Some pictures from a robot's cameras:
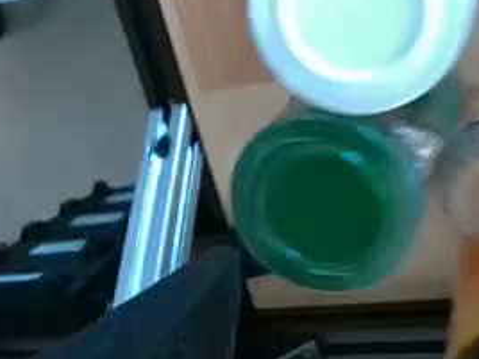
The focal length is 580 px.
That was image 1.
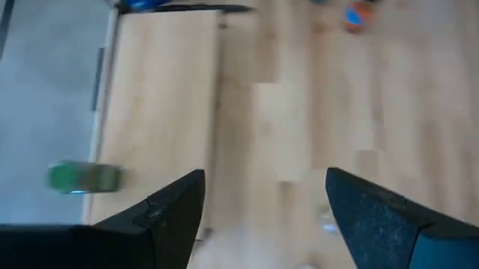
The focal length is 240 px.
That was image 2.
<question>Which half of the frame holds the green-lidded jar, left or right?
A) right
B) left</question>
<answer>B</answer>
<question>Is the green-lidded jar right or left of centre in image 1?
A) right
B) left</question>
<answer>A</answer>
